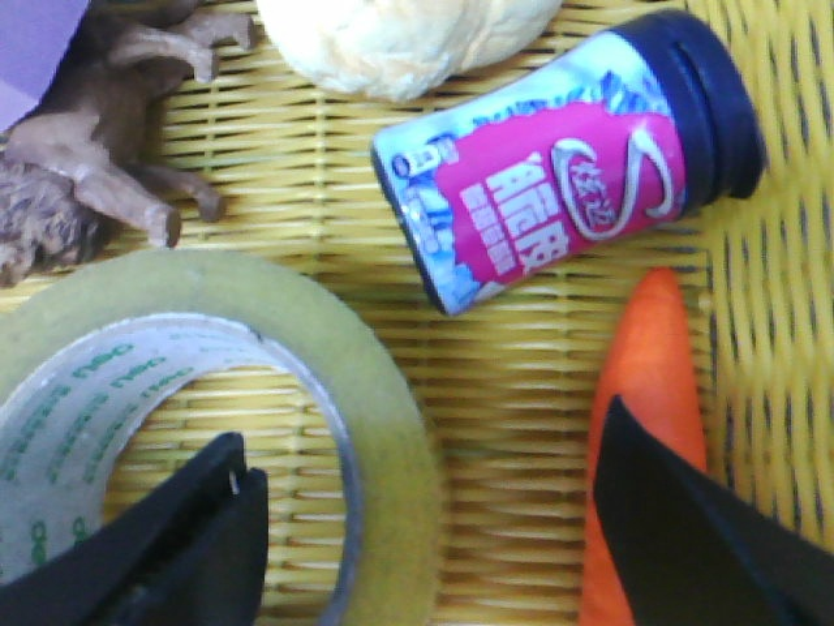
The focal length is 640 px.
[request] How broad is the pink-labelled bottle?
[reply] Looks like 4.4cm.
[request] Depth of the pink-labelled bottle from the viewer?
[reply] Depth: 14.3cm.
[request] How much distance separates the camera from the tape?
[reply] It's about 12.8cm away.
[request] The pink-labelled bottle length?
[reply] Probably 8.0cm.
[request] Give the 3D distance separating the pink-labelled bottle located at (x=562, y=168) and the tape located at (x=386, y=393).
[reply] My estimate is 6.3cm.
